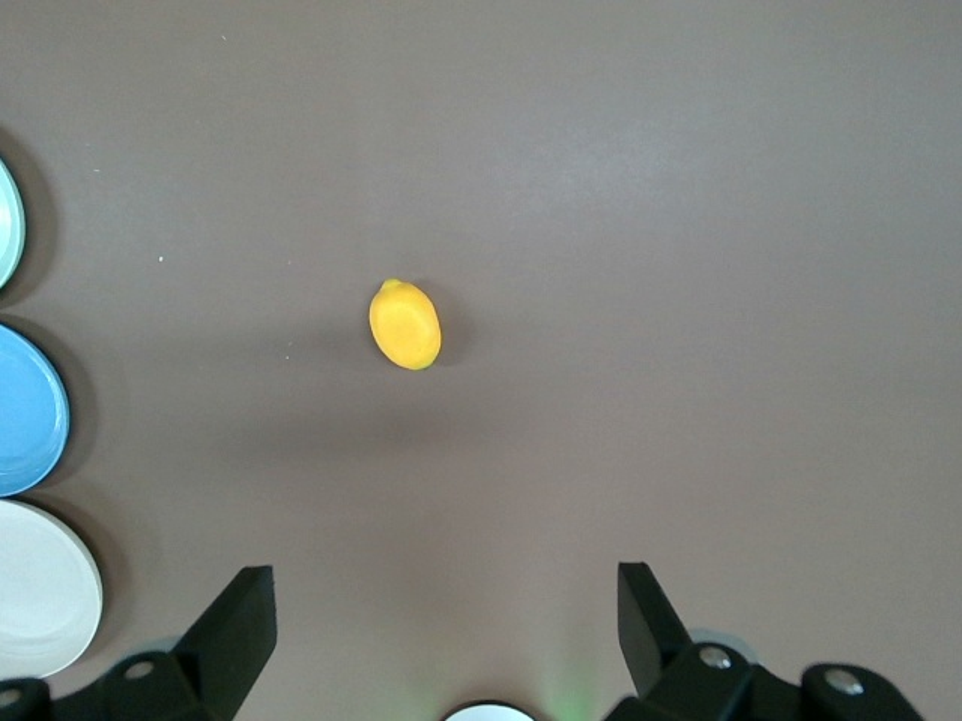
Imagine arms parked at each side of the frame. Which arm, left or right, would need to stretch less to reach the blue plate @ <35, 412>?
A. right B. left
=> B
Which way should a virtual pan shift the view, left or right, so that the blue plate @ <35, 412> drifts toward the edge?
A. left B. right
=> B
